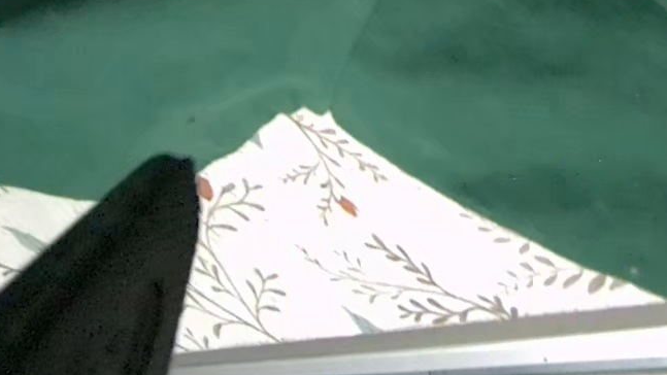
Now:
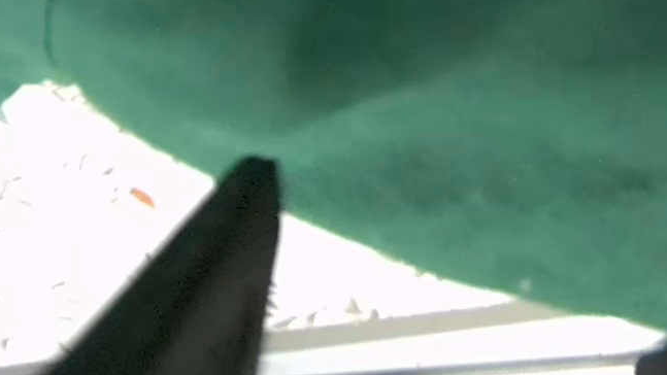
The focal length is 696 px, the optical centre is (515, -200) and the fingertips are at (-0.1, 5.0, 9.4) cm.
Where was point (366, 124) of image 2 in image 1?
[528, 148]
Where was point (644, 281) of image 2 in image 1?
out of view
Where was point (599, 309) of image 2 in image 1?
out of view
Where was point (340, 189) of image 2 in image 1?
[509, 193]
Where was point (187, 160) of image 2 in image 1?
[407, 169]
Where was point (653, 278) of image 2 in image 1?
out of view
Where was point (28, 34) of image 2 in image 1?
[329, 75]
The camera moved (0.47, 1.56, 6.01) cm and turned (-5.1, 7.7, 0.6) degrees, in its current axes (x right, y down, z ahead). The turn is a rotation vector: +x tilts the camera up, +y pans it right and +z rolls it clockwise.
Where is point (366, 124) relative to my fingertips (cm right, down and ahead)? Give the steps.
In image 1: (528, 148)
Lens distortion: small
Without the rotation = (528, 148) rotated by (5.1, -7.7, -0.6) degrees = (439, 76)
Parallax in x = 439 − 366 = 73 px
Pixels from centre = 439 − 515 = -76 px
Depth = (focal length × move right − pixels from centre × move ahead) ÷ parallax = (696 × 0.47 − (-76) × 6.01) ÷ 73 = (327.12 − (-456.76)) ÷ 73 = 783.88 ÷ 73 = 10.7 cm
Right of the camera ≈ -2.3 cm
Down from the camera ≈ 4.7 cm
Offset = (right, down, depth) − fingertips = (-2.3, 4.7, 10.7) − (-0.1, 5.0, 9.4) = (-2.2, -0.3, 1.3) cm
Is that point where the fingertips would close? maybe
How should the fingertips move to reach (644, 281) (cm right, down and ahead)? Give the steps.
In image 1: out of view, so can't triangulate
Estimated depth ≈ 12.1 cm
Right of the camera ≈ 2.3 cm
Down from the camera ≈ 7.9 cm
Offset = (right, down, depth) − fingertips = (2.3, 7.9, 12.1) − (-0.1, 5.0, 9.4) = (2.4, 2.9, 2.7) cm
Is that point where the fingertips would close? no
